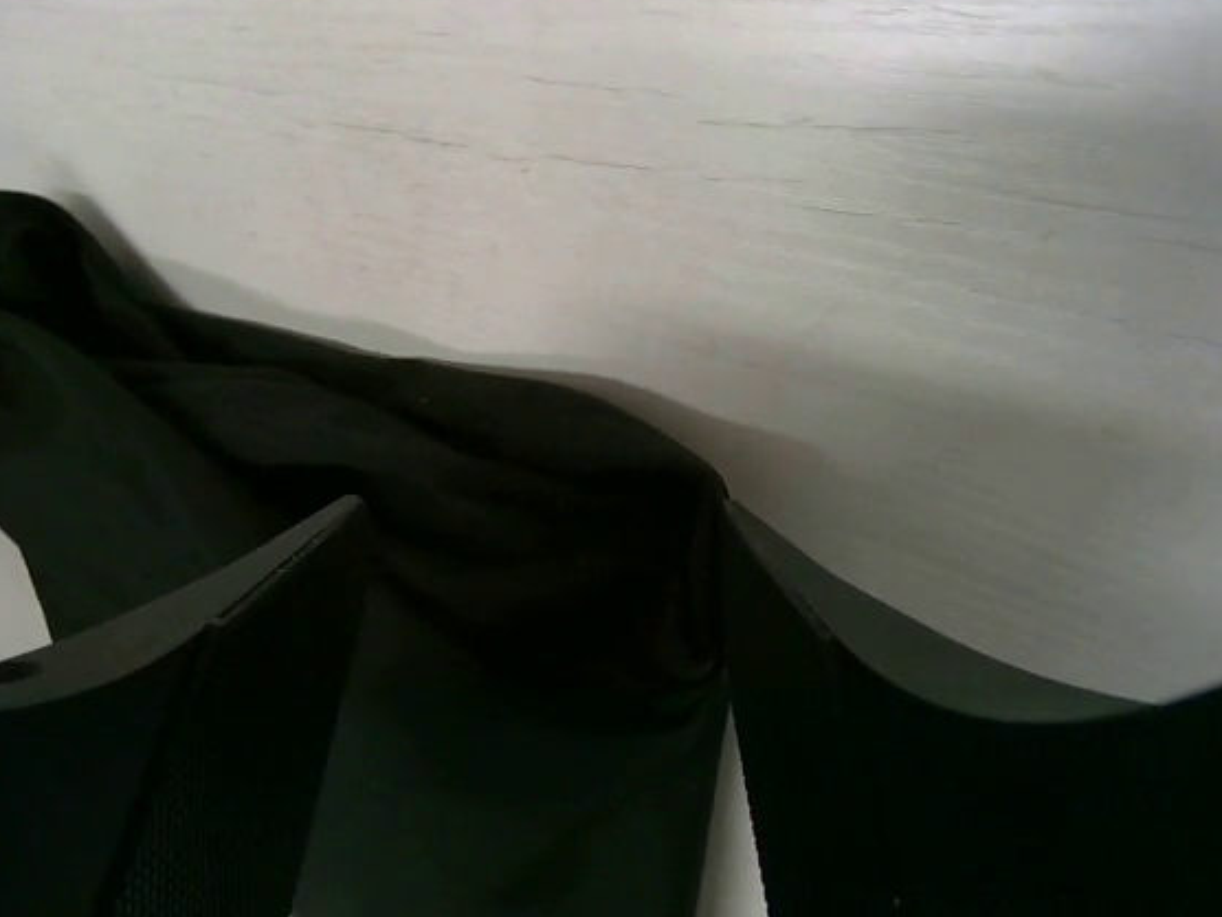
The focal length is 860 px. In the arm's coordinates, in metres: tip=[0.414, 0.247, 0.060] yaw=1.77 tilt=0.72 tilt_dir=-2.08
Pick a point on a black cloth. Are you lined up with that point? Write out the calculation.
Black cloth: pixel (570, 599)
Where the gripper would land if lowered straight down: (637, 442)
Error right in the image ≈ -0.005 m
Error up in the image ≈ -0.031 m
Image right, in the arm's axes = (cos(yaw), sin(yaw)) = (cos(1.77), sin(1.77)) = (-0.198, 0.980)
Image up, in the arm's axes = (-sin(yaw), cos(yaw)) = (-0.980, -0.198)
Move = error right × image right + error up × image up = -0.005 × (-0.198, 0.980) + (-0.031) × (-0.980, -0.198) = (0.031, 0.001) m
Target = tip + move = (0.414, 0.247) + (0.031, 0.001) = (0.445, 0.248) m
Distance to move = √(0.031² + 0.001²) = 0.031 m
Lined up (within 0.02 m)? 0.031 ≥ 0.02, so no
